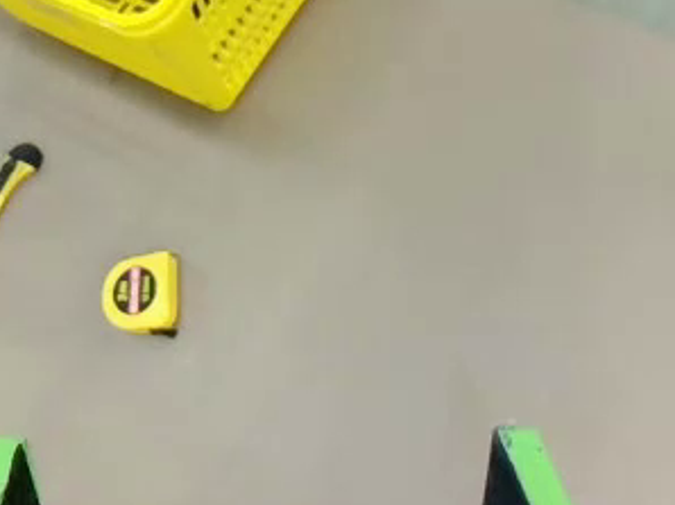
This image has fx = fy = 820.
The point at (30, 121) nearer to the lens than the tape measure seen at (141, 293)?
nope
